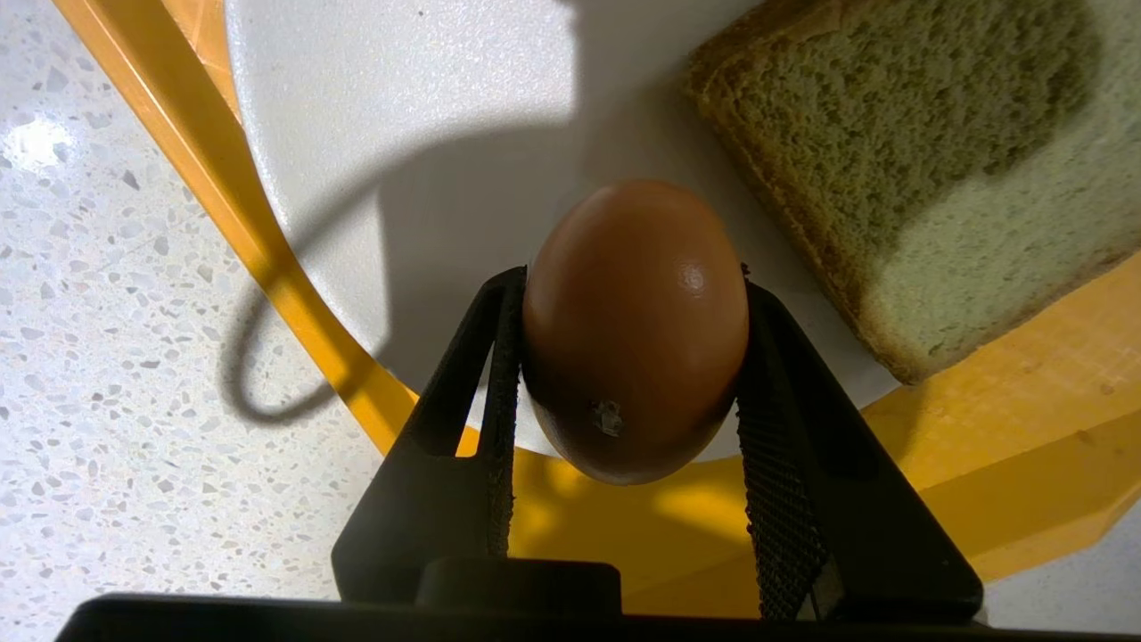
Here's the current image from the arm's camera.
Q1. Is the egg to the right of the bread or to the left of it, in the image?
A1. left

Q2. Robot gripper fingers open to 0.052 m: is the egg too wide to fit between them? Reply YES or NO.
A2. NO

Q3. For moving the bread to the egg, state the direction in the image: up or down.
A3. down

